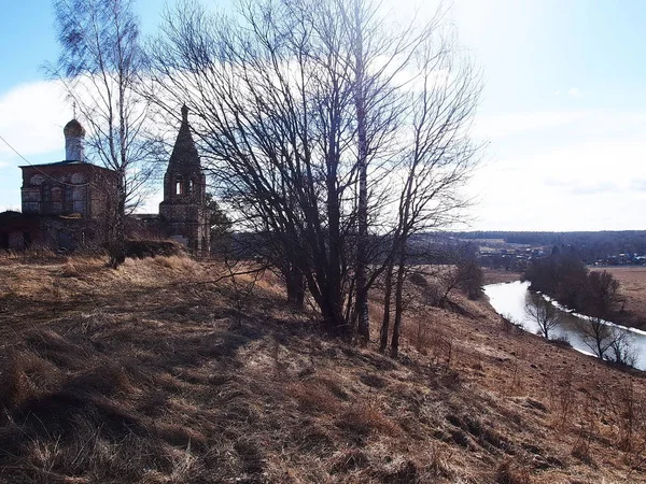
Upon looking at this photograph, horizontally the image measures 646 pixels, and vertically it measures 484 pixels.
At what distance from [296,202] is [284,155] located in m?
0.87

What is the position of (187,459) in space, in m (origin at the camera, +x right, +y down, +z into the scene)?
(-0.88, 1.43, 3.47)

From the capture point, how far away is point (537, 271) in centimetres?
5609

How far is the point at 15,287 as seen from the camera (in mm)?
7867

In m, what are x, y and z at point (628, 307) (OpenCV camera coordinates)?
(23.43, 5.00, 40.81)

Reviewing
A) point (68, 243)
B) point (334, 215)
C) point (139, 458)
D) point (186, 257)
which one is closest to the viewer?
point (139, 458)

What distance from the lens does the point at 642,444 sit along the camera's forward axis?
5988mm

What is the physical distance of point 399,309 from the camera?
34.2 feet

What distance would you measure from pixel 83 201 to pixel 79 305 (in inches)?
800

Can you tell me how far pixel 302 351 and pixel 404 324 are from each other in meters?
9.48

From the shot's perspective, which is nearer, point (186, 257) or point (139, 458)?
point (139, 458)

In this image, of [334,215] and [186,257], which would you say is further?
[186,257]

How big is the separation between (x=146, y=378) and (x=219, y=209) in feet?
21.4

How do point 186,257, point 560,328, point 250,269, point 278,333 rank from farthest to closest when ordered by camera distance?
1. point 560,328
2. point 186,257
3. point 250,269
4. point 278,333

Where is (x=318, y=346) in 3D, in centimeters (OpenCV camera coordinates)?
(-7, 150, 758)

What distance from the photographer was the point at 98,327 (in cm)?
593

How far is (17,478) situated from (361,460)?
2.21 metres

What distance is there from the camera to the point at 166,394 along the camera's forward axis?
440 cm

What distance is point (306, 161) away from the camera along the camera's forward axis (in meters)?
9.38

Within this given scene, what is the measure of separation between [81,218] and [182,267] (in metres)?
12.6

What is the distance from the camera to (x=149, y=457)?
11.3 feet

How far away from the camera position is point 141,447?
3.50 m

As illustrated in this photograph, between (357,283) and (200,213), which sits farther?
(200,213)
